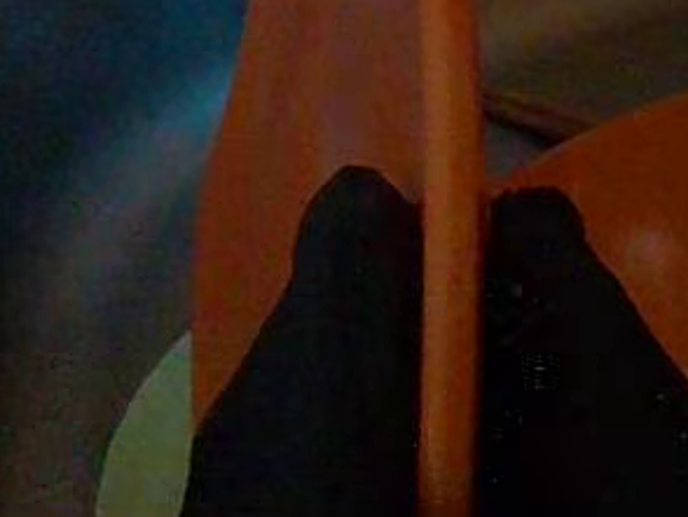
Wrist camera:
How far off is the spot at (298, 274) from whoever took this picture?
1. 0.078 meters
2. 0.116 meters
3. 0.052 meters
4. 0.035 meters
1.

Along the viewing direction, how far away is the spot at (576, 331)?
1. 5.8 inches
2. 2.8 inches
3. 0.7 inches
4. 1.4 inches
2.

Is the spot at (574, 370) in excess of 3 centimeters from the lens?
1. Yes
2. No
1.

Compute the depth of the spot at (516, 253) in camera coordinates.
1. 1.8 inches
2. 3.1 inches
2.

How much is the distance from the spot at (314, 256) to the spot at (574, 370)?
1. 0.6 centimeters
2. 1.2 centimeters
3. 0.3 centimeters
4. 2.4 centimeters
4.

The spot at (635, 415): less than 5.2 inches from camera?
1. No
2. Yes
2.

